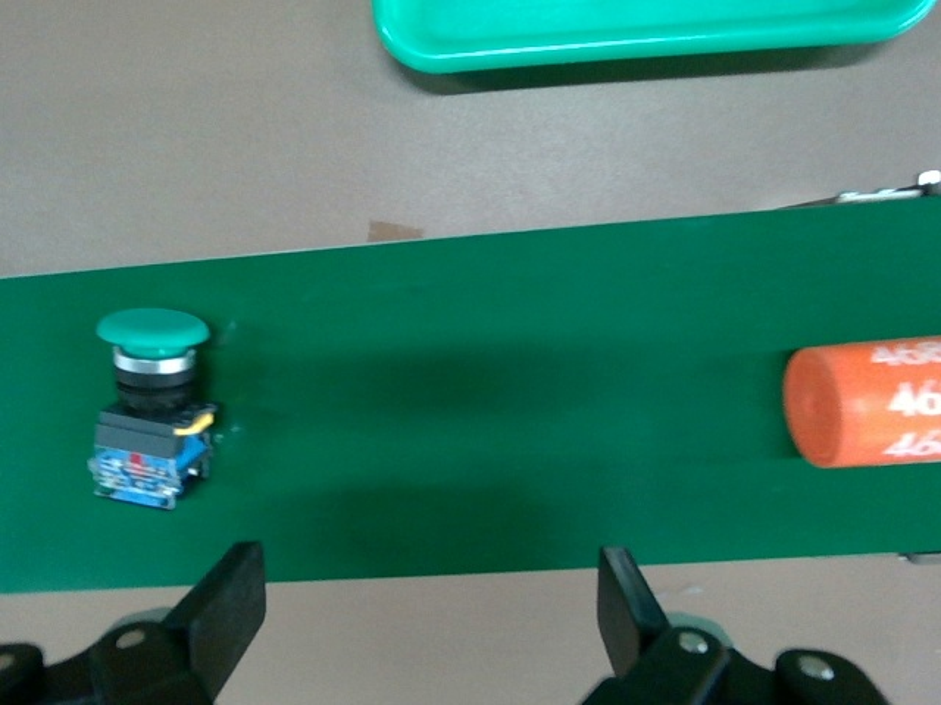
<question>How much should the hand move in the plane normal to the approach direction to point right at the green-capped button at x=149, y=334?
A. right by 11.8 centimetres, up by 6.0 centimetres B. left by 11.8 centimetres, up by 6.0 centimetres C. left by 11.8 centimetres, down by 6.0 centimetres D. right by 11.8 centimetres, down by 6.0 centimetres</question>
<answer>B. left by 11.8 centimetres, up by 6.0 centimetres</answer>
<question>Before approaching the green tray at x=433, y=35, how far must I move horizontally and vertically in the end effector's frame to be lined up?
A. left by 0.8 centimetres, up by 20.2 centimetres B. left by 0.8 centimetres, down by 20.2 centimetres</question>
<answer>A. left by 0.8 centimetres, up by 20.2 centimetres</answer>
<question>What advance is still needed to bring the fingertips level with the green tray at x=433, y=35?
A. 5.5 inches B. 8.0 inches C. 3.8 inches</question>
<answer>A. 5.5 inches</answer>
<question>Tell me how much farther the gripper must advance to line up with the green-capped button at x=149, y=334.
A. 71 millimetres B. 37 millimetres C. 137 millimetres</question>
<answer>A. 71 millimetres</answer>
